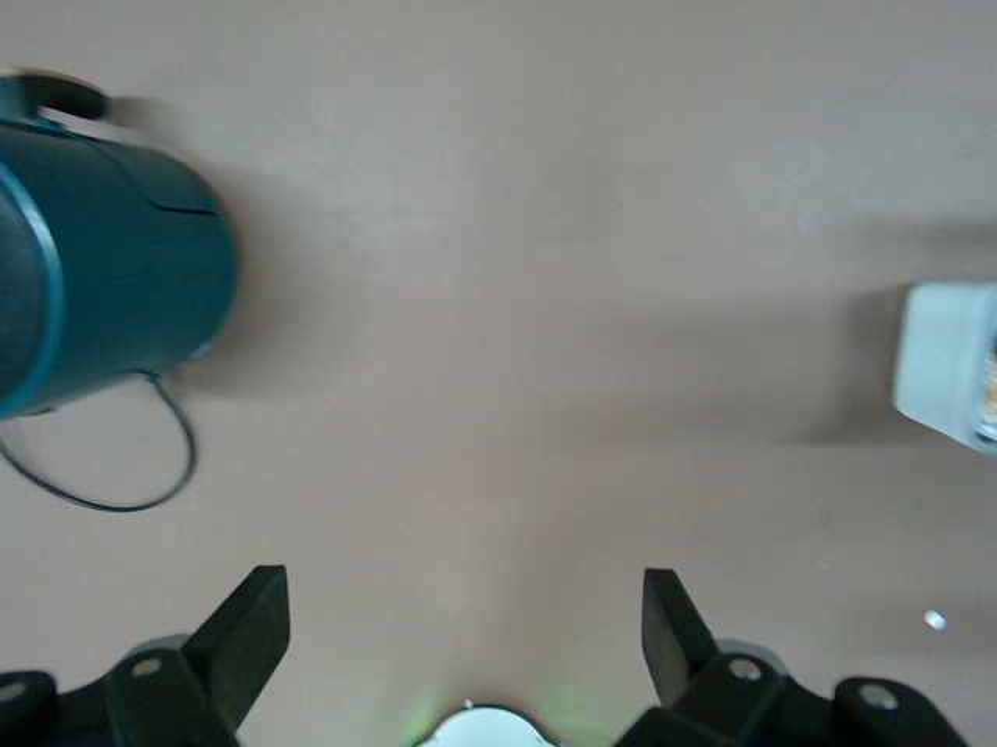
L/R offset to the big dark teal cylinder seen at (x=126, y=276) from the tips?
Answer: 27.6 cm left
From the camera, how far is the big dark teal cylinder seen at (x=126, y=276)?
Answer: 45.4 cm
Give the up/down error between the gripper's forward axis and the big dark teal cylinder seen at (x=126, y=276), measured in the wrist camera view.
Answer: 11.5 cm up
